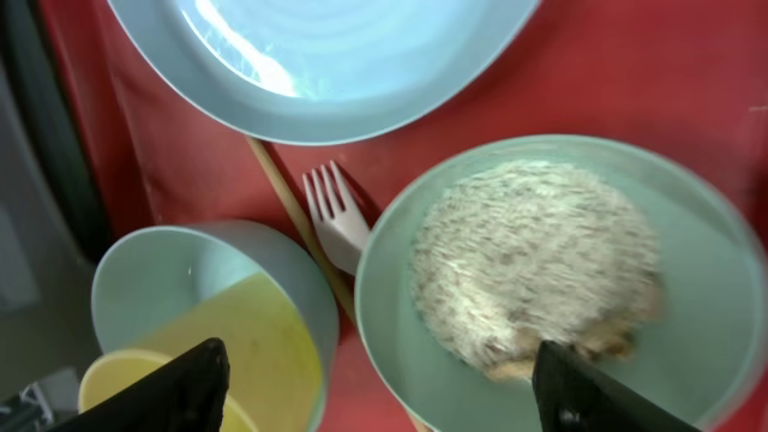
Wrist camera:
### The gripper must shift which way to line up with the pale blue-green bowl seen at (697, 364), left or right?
right

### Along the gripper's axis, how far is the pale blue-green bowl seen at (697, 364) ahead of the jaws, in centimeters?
2.3 cm

